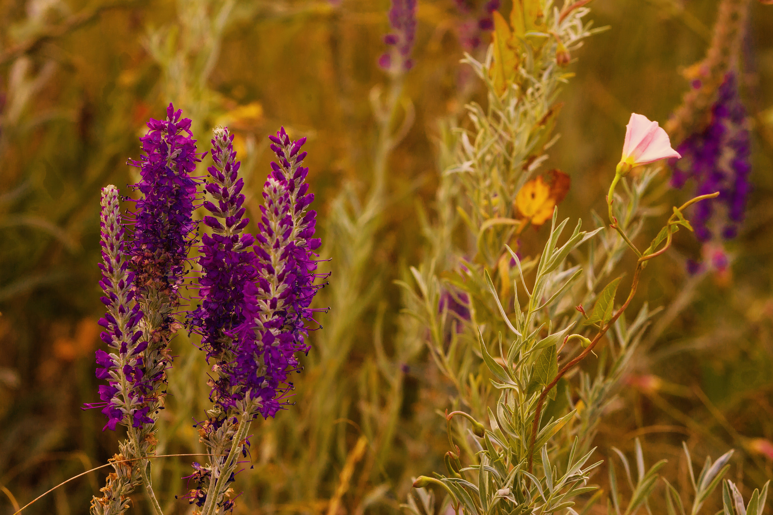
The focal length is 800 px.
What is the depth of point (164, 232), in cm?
28.5
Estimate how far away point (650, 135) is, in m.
0.297
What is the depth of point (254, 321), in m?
0.271
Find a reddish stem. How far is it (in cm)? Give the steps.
Location: (575, 362)
Edges: (528, 470), (641, 266)
Size in the image = √((641 - 528)² + (470 - 266)²) = 233 px
True size ≈ 8.7 cm
Distance from the camera = focal length · true size / size in the image = 800 · 8.7 / 233 = 29.9 cm
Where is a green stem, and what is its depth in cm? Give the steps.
Location: (614, 218)
Edges: (615, 172), (637, 256)
Size in the image = √((637 - 615)² + (256 - 172)²) = 87 px
True size ≈ 3.1 cm
Distance from the camera = focal length · true size / size in the image = 800 · 3.1 / 87 = 28.5 cm
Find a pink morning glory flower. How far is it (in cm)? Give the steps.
Location: (644, 143)
Edges: (618, 171), (660, 127)
Size in the image = √((660 - 618)² + (171 - 127)²) = 61 px
True size ≈ 2.3 cm
Distance from the camera = focal length · true size / size in the image = 800 · 2.3 / 61 = 30.2 cm
